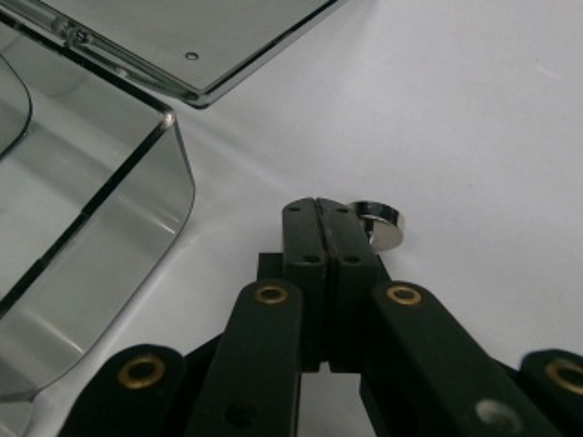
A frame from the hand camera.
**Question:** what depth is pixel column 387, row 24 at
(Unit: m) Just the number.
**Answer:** 0.15

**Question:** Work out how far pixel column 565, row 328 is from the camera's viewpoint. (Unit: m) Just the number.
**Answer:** 0.11

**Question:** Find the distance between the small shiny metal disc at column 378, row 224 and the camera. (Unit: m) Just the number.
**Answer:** 0.09

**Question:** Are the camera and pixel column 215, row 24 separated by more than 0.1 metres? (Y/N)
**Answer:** Y.

